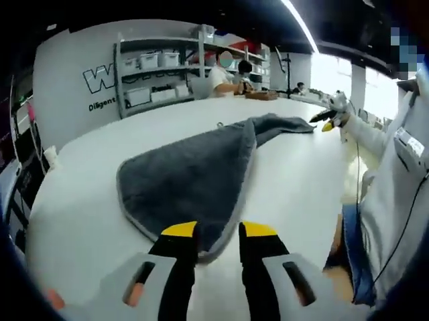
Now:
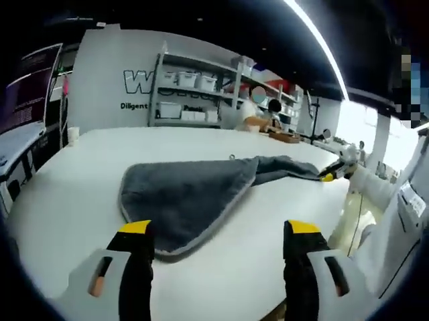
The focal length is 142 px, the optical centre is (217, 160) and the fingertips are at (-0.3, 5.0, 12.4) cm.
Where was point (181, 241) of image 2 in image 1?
[215, 232]
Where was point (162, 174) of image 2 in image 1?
[158, 162]
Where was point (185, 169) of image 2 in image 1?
[180, 150]
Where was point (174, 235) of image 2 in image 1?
[205, 228]
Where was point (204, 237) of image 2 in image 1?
[235, 219]
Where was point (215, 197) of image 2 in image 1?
[226, 171]
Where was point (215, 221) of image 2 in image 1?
[239, 198]
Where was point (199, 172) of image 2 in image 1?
[196, 149]
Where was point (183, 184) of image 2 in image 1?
[186, 167]
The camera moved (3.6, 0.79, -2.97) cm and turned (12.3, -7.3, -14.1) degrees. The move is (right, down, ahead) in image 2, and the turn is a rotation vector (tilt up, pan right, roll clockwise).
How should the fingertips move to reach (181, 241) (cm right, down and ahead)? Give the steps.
Same point in image 1: (215, 232)
Lens distortion: too large to triangulate
Estimated depth ≈ 16.1 cm
Right of the camera ≈ -4.6 cm
Down from the camera ≈ 10.6 cm
Offset = (right, down, depth) - fingertips = (-4.6, 10.6, 16.1) - (-0.3, 5.0, 12.4) = (-4.3, 5.6, 3.7) cm
Between the fingers? no
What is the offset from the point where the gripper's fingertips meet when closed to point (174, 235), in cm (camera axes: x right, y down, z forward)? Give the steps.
Same point in image 1: (205, 228)
Lens distortion: too large to triangulate
Estimated depth ≈ 16.8 cm
Right of the camera ≈ -5.8 cm
Down from the camera ≈ 10.3 cm
Offset = (right, down, depth) - fingertips = (-5.8, 10.3, 16.8) - (-0.3, 5.0, 12.4) = (-5.5, 5.3, 4.4) cm
Between the fingers? no
